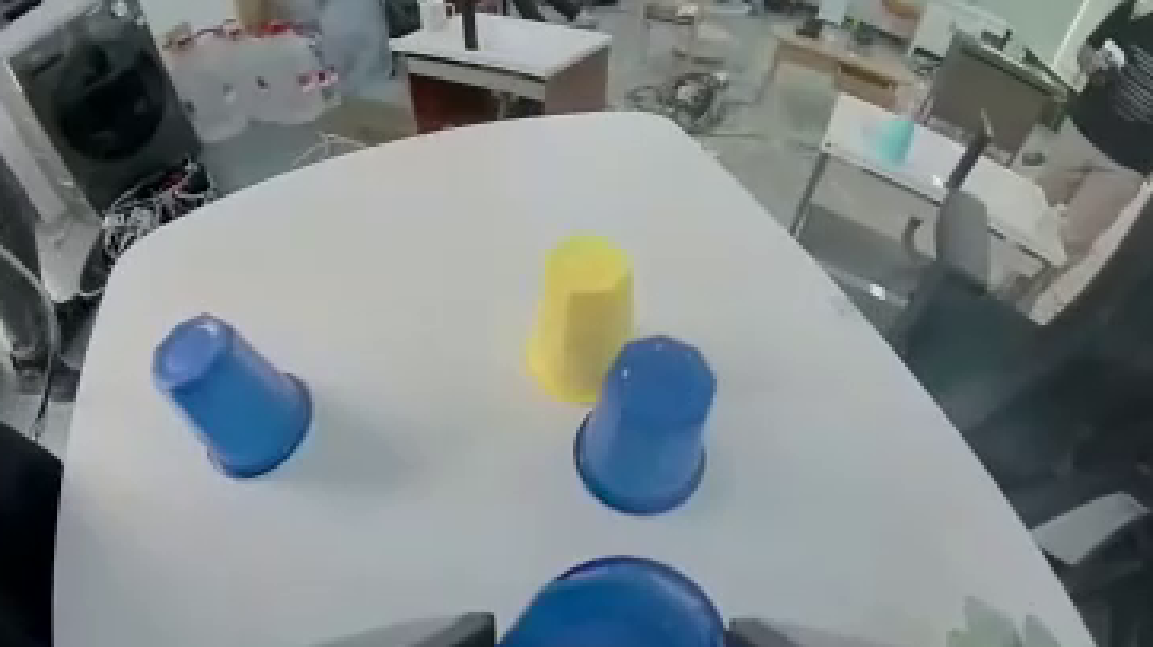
Q1. Planning a pinch grasp on the yellow cup at (584,301): how wide is it (mm)?
A1. 50 mm.

Q2. Figure out the length of the yellow cup at (584,301). Report lengths in mm.
A2. 93 mm.

Q3. How distant is the yellow cup at (584,301) from the blue cup at (253,415) (mm)?
A3. 185 mm.

Q4. what is distance of the blue cup at (253,415) to the camera
Report lengths in mm.
A4. 217 mm.

